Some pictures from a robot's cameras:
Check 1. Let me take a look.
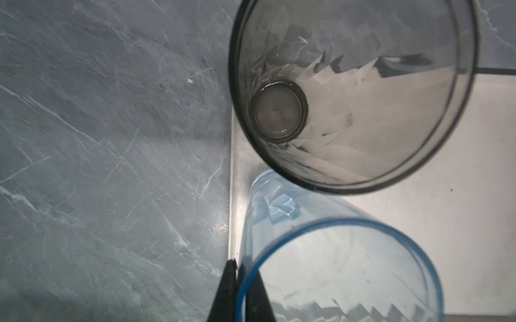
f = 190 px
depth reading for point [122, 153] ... 19.9 centimetres
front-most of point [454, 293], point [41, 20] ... point [41, 20]
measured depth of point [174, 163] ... 20.5 centimetres
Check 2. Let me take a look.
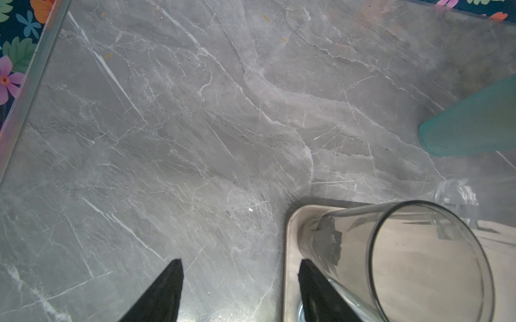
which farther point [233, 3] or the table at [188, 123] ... point [233, 3]
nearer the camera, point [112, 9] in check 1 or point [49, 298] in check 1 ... point [112, 9] in check 1
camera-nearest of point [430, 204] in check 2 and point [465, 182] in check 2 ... point [430, 204] in check 2
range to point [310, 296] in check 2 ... 8.2 centimetres
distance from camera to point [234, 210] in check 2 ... 24.8 centimetres
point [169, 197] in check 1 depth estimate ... 21.0 centimetres
